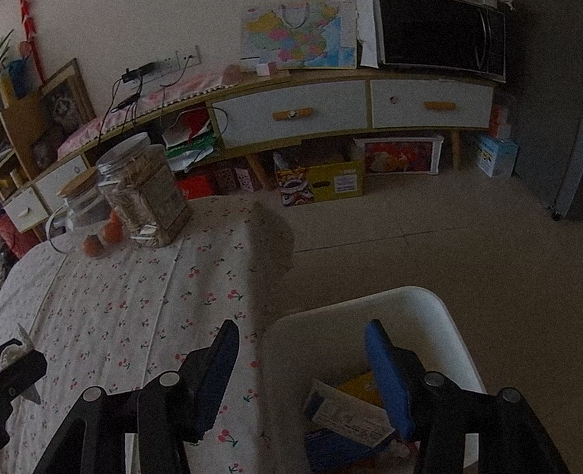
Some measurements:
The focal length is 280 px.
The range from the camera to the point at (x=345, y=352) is 0.370 m.
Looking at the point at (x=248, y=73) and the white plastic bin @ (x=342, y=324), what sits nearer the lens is the white plastic bin @ (x=342, y=324).
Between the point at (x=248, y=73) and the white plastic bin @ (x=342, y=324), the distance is 0.908 m.
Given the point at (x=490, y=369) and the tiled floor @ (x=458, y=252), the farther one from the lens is the tiled floor @ (x=458, y=252).
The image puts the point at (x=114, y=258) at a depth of 0.373 m.
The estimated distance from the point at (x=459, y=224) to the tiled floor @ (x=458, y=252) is 0.125 m.
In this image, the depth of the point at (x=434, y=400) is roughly 0.059 m.
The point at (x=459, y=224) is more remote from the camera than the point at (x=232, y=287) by 0.435 m.
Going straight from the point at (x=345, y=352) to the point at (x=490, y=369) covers 0.355 m.
